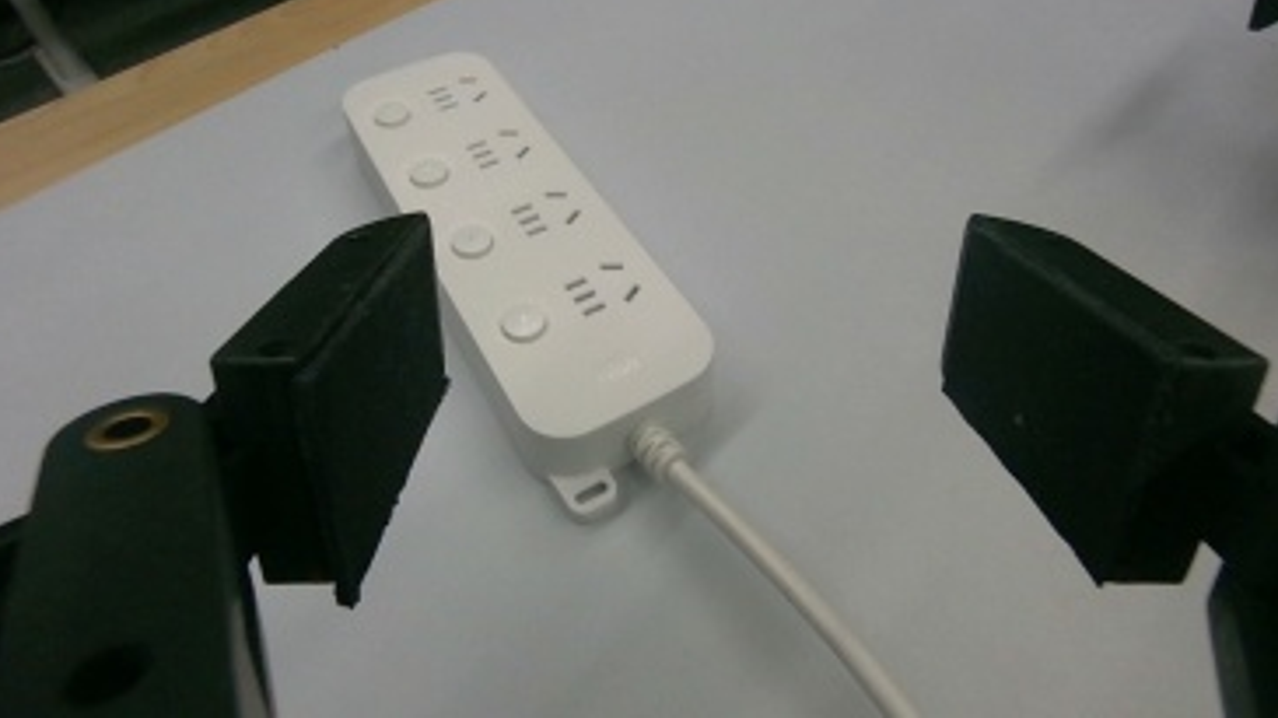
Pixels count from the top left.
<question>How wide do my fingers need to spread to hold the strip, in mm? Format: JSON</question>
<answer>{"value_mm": 66}</answer>
